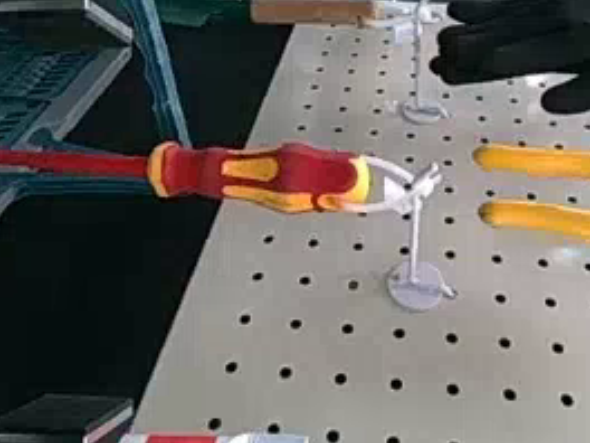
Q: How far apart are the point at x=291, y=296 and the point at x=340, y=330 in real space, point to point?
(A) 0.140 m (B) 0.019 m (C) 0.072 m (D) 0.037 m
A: D
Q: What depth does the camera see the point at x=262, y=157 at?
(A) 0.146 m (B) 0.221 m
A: B
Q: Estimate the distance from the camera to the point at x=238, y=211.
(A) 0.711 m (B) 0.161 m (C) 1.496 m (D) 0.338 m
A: D
